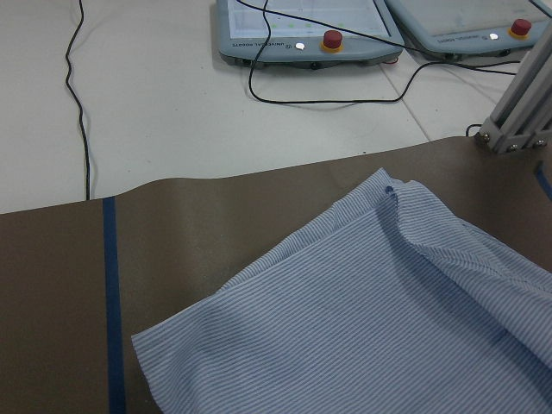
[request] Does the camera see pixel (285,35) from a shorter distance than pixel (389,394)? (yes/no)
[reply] no
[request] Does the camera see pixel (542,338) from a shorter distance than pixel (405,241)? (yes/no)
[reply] yes
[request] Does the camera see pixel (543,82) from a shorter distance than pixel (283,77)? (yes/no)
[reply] yes
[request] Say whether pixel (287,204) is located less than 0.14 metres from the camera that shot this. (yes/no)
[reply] no
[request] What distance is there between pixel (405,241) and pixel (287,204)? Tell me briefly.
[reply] 0.103 metres
